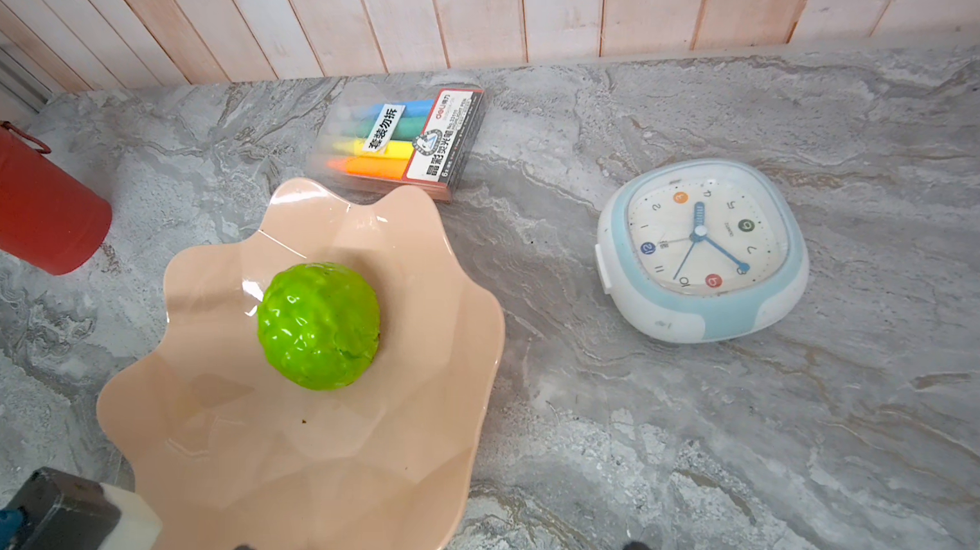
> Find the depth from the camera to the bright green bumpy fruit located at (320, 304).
24.2 cm
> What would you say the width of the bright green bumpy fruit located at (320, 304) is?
7.0 cm
